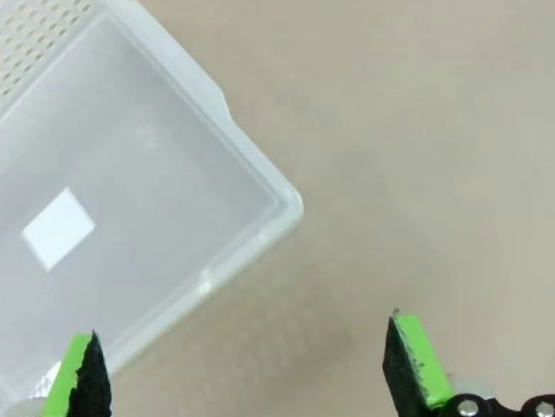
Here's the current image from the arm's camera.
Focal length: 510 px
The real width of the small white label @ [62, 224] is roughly 33 millimetres.
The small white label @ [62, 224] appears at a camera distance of 335 millimetres.
